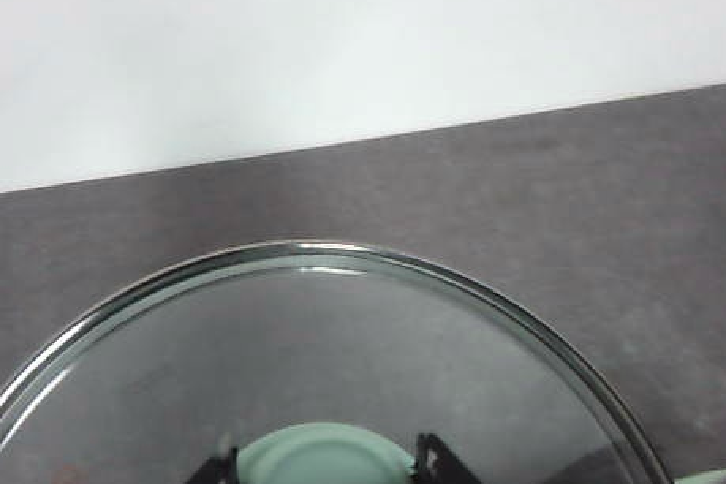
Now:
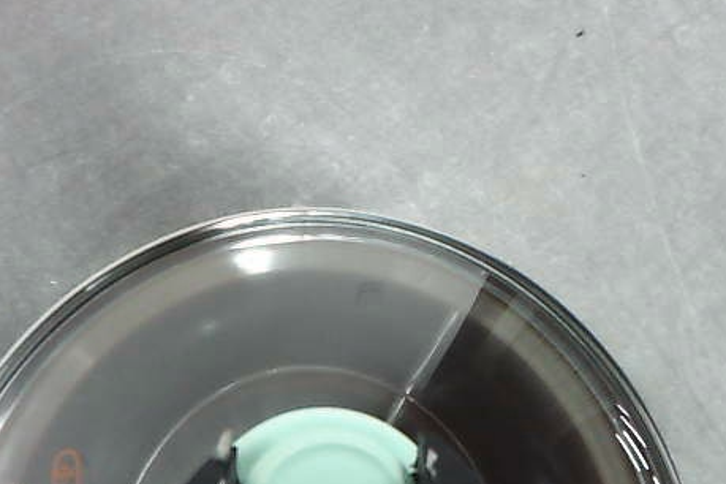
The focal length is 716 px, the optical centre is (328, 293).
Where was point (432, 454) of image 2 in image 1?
on the gripper
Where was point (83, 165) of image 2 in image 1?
hidden
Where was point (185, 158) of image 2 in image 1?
[622, 358]
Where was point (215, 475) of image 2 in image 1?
on the gripper
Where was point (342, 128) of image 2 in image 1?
out of view
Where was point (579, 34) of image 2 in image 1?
out of view
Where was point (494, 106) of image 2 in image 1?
out of view
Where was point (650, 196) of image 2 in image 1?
out of view
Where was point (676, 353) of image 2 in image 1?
out of view
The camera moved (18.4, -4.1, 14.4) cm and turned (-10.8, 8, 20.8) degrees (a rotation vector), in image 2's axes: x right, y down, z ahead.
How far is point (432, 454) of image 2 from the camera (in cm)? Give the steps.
In image 1: it moves with the camera, so can't triangulate
Depth ≈ 11.3 cm
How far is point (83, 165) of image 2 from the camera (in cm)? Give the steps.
In image 1: hidden, so can't triangulate
Depth ≈ 34.6 cm
